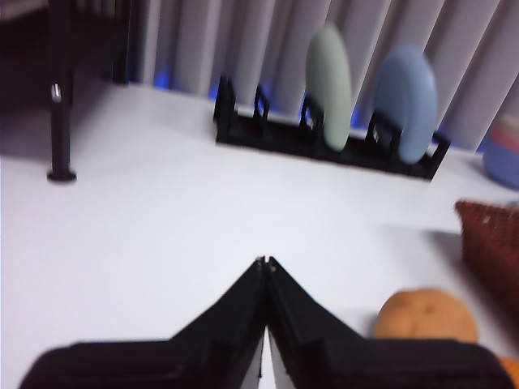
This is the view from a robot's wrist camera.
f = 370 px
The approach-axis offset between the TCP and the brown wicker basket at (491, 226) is 0.293 metres.
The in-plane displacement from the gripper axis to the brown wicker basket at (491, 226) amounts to 0.273 metres to the right and 0.122 metres down.
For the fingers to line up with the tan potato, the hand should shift 0.114 metres to the right.
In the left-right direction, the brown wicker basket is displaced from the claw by 0.273 metres to the right.
